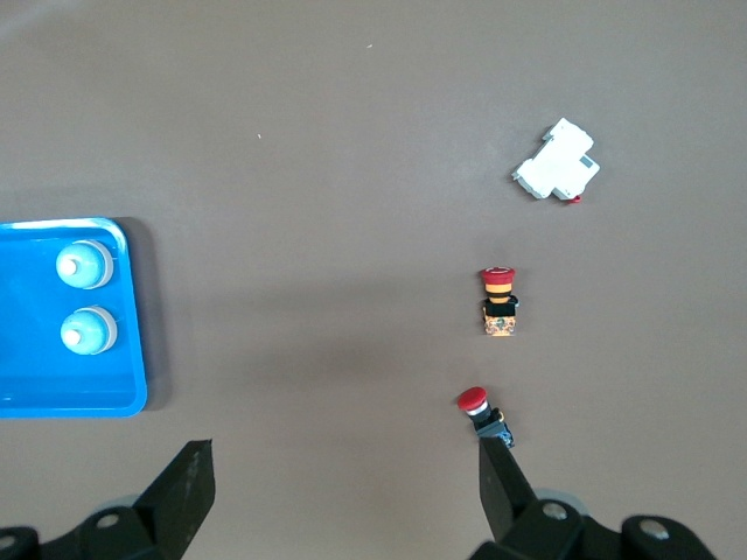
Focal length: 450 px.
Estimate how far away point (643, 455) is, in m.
0.55
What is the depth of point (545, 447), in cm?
56.5
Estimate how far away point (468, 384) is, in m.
0.56
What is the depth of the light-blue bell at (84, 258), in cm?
56.2
